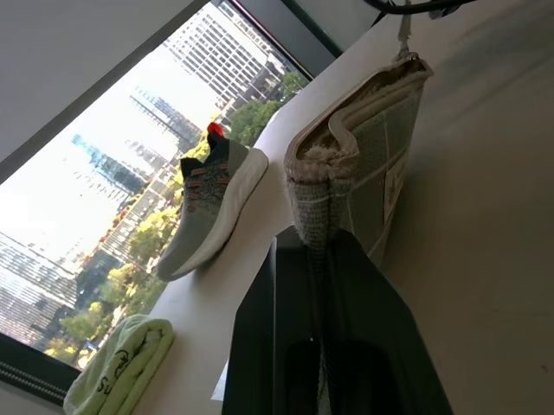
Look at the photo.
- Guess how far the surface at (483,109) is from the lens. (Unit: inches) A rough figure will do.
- I'd estimate 8 inches.
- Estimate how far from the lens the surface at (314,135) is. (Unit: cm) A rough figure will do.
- It's 9 centimeters away.
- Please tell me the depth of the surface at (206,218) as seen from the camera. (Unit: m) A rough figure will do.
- Estimated at 0.49 meters.
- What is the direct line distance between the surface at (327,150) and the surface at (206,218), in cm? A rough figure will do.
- Around 43 centimeters.
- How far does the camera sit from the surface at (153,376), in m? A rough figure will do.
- About 0.41 meters from the camera.
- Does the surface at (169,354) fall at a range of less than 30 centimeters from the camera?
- No.
